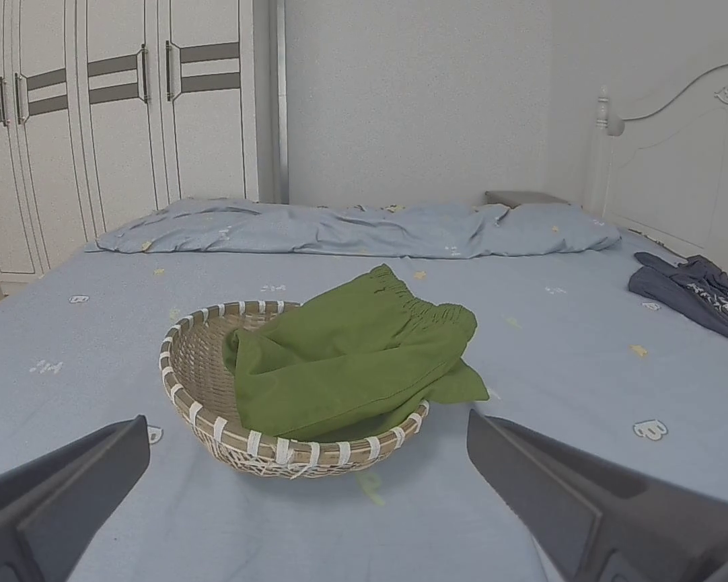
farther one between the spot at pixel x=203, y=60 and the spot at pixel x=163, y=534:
The spot at pixel x=203, y=60.
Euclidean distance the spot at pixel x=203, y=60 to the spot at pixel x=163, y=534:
1456 millimeters.
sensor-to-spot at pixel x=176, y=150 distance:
1213 millimeters.
